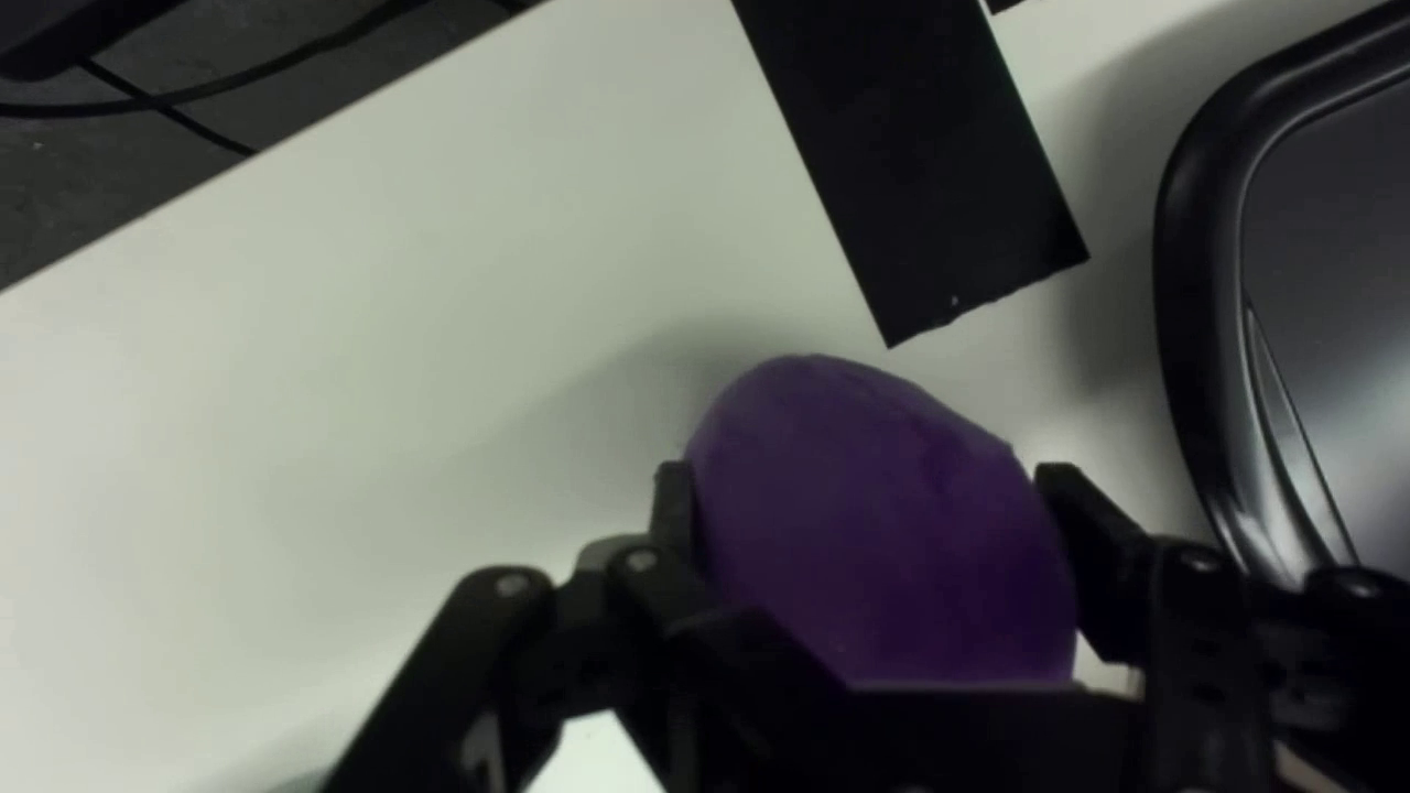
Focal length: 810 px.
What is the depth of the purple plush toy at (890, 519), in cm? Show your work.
Physical span ≈ 5.9 cm
Opposite edges: (703, 524), (1046, 515)
Span in the image = √((1046 − 703)² + (524 − 515)²) = 343 px
Distance from the camera = focal length × physical span / span in the image = 810 × 5.9 / 343 = 13.9 cm
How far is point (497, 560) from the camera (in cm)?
19.8
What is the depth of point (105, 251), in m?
0.190
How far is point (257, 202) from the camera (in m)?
0.188
